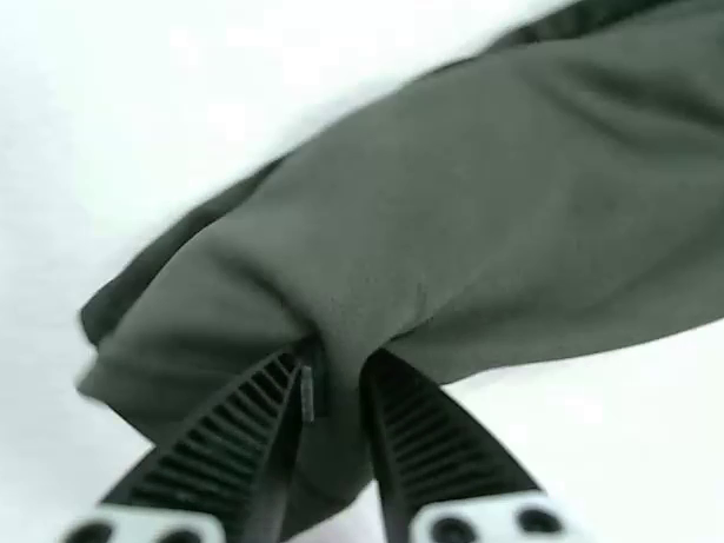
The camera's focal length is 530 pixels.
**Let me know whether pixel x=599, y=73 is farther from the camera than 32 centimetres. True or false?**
False

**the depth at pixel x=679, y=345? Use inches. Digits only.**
7.3

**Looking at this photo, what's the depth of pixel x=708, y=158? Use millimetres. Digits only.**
163

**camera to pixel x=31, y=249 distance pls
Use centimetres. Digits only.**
19.8

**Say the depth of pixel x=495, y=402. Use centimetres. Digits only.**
19.4

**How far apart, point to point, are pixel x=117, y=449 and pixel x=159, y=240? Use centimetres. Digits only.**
9.1

